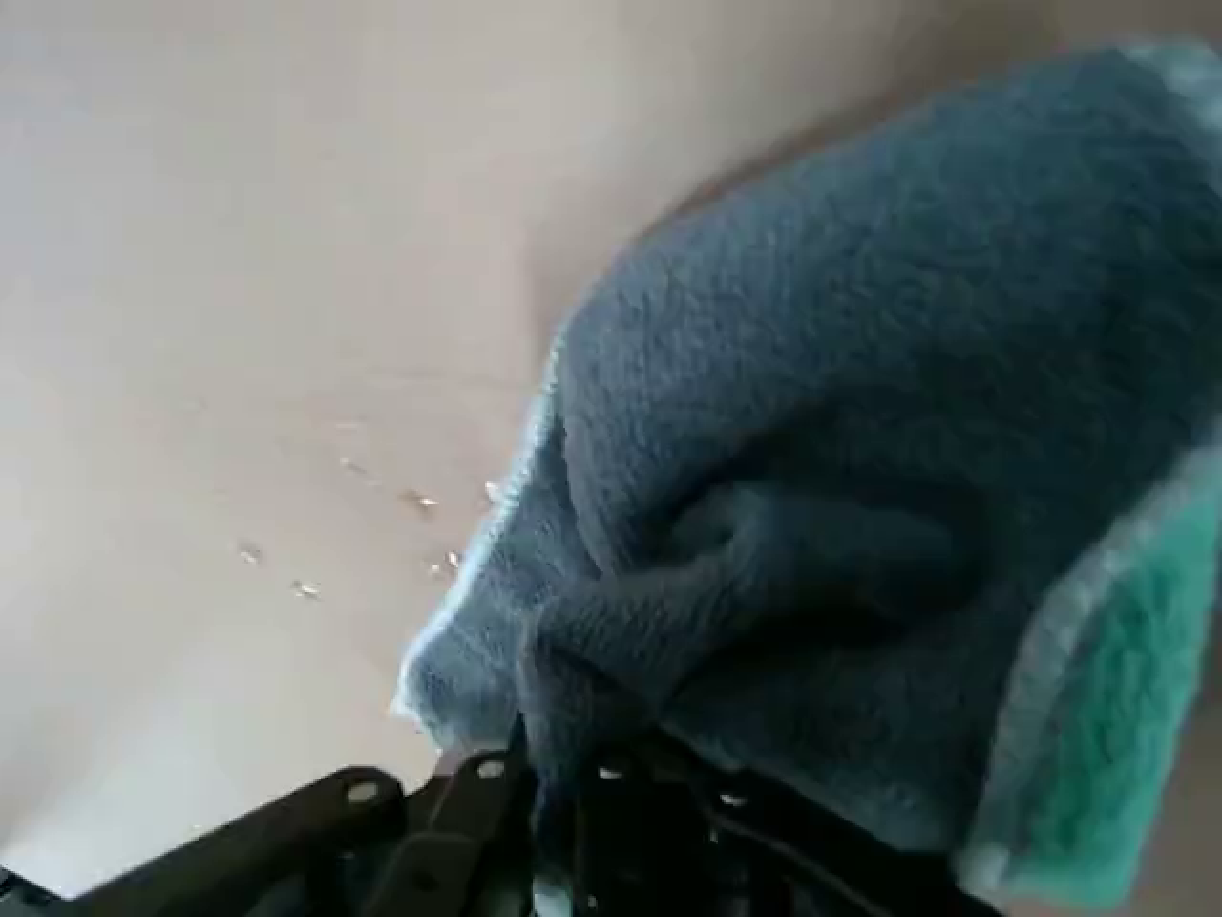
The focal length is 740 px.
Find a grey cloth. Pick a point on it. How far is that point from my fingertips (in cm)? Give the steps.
Where the fingertips would meet: at (575, 709), depth ≈ 15.6 cm
Grey cloth: at (850, 411), depth ≈ 10.4 cm
Forward = object depth - fingertip depth = 10.4 - 15.6 = -5.2 cm
Right of the fingertips ≈ 4.1 cm
Down from the fingertips ≈ -5.9 cm
Straight-line distance = √(forward² + right² + down²) = √((-5.2)² + 4.1² + (-5.9)²) = 8.9 cm
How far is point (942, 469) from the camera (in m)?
0.104
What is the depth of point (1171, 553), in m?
0.095
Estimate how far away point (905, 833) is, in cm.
11.0
